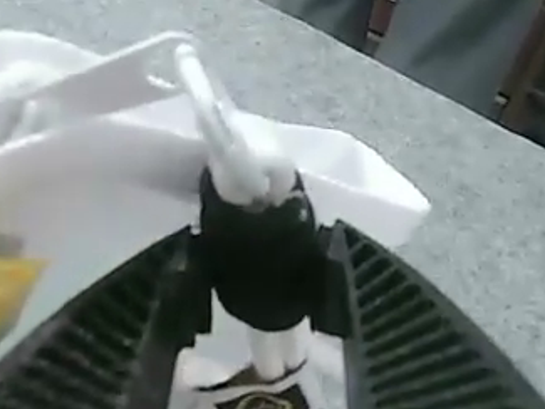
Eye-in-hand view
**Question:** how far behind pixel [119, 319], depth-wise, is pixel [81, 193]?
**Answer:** 0.9 in

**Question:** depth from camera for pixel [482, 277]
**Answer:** 17.2 in

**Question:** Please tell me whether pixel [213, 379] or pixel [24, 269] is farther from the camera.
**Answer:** pixel [213, 379]

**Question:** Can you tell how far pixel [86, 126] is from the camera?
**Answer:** 4.7 in

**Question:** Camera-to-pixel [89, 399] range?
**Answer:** 3.5 in

